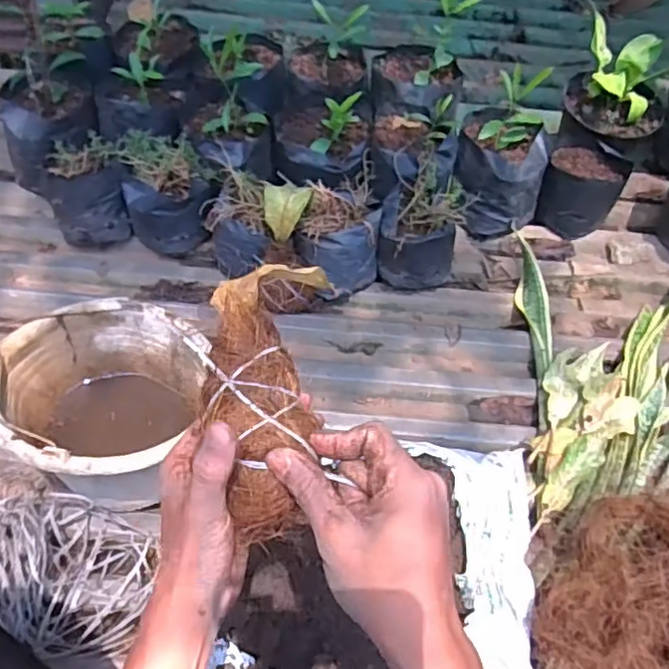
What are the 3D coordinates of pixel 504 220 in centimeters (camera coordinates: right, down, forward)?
(27.7, -18.5, 103.1)

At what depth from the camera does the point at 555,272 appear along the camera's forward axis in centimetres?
102.6

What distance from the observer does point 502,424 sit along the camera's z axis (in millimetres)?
841

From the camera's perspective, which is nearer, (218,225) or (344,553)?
(344,553)

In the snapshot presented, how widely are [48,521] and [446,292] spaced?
2.115 ft

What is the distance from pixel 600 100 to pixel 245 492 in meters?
1.005

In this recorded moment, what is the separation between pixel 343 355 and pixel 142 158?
0.423 meters

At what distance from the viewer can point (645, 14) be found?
5.199 feet

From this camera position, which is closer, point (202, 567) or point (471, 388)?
point (202, 567)

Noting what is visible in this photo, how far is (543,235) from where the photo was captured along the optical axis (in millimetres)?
1098

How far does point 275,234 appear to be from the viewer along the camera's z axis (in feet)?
2.839

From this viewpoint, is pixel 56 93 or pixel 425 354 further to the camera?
pixel 56 93

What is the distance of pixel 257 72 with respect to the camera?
1018mm

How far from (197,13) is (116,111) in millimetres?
555

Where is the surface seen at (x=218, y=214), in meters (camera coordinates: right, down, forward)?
(-0.168, -0.173, 0.919)

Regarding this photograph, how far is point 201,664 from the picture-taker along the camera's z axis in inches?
13.86

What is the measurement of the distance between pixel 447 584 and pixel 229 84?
85.1cm

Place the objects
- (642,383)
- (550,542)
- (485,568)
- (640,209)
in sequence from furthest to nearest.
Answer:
(640,209) > (642,383) > (550,542) > (485,568)

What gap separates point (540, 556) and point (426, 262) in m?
0.439

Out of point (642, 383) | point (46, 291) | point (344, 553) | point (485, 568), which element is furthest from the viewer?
point (46, 291)

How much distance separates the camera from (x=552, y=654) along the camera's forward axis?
615 millimetres

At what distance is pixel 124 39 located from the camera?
111.4cm

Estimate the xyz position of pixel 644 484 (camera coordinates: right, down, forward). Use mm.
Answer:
(383, 185, 763)
